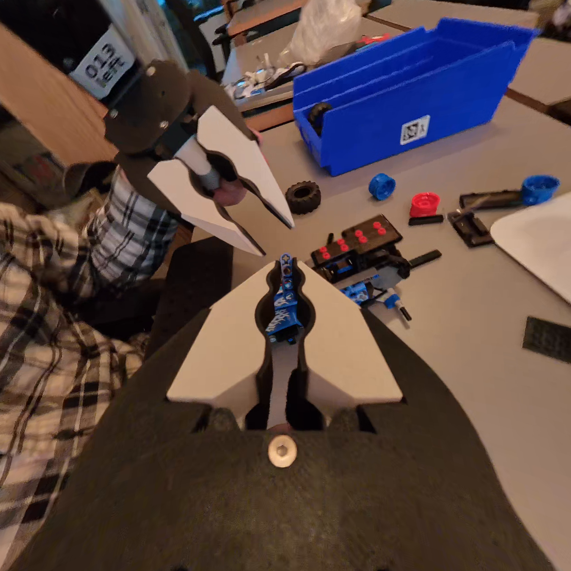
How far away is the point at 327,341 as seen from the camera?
8.0 cm

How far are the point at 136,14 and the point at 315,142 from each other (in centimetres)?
512.2

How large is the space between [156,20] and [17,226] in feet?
19.316

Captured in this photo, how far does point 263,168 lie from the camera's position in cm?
16.2

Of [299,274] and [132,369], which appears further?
[132,369]

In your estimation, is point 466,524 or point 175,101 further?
point 175,101

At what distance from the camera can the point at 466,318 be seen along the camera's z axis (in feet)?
0.736

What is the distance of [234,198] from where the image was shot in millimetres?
243

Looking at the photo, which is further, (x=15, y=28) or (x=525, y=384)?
(x=525, y=384)

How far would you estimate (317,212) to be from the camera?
1.214 feet

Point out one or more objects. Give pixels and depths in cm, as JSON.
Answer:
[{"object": "blue bin", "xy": [401, 102], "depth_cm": 33.2}, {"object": "grey desk", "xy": [463, 355], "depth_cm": 20.7}]

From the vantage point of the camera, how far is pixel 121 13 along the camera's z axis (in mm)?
3145

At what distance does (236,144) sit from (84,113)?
52.7 centimetres

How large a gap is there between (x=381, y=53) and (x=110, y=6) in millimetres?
4550

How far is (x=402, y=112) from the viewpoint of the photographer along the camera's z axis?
0.344 metres

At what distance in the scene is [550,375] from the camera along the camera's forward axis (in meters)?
0.183

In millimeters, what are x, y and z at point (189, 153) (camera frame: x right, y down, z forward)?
(-77, -106, 192)

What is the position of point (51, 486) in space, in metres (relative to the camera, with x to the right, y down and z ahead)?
(-0.161, 0.139, 0.165)
